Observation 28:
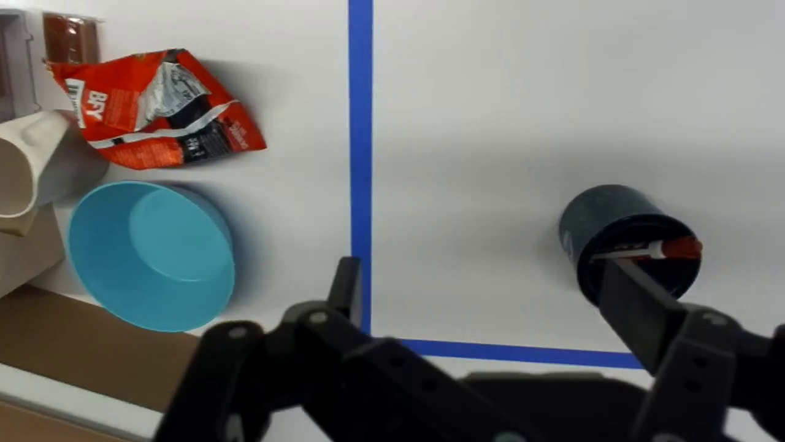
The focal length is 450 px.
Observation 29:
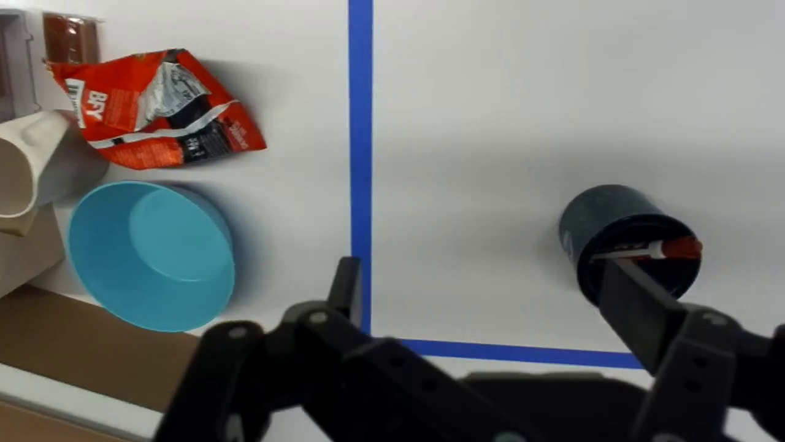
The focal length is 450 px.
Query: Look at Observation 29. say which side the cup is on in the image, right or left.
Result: right
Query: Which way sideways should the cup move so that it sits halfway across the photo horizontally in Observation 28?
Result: left
